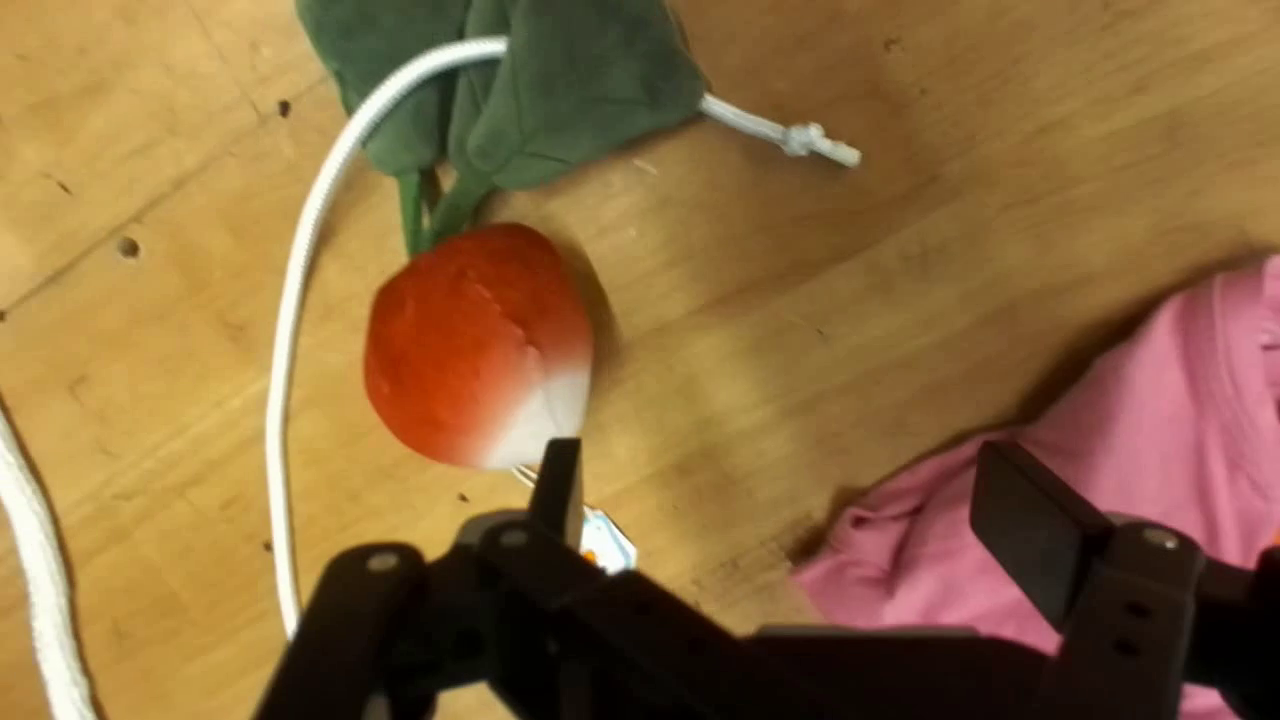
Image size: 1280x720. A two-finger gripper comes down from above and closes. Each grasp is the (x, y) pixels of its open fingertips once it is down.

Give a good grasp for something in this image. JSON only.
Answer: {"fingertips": [[418, 232], [556, 467]]}

